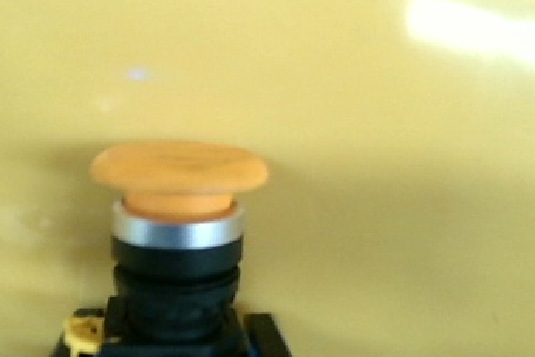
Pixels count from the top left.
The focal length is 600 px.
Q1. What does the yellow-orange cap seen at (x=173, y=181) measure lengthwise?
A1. 40 millimeters

